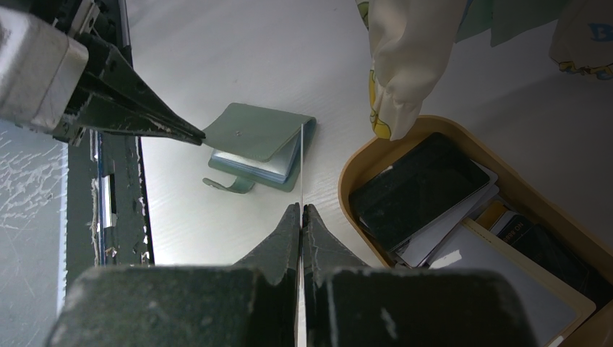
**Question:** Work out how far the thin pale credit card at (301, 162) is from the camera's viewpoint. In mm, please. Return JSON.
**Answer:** {"result_mm": 293}

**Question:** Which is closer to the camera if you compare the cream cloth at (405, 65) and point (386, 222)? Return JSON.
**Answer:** {"result": "cream cloth at (405, 65)"}

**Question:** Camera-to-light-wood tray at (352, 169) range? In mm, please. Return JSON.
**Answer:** {"result_mm": 237}

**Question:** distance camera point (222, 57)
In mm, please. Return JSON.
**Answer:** {"result_mm": 387}

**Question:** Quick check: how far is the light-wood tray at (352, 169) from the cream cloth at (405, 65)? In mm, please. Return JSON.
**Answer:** {"result_mm": 128}

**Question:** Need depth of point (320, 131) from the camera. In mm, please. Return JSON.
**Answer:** {"result_mm": 302}

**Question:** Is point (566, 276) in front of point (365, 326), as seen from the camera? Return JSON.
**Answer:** {"result": false}

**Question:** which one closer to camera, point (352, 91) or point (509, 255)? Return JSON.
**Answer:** {"result": "point (509, 255)"}

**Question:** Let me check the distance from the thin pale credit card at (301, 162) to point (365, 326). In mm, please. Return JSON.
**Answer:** {"result_mm": 264}

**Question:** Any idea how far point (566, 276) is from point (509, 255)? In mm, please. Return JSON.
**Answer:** {"result_mm": 31}

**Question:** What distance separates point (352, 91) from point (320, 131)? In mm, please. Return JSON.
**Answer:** {"result_mm": 52}

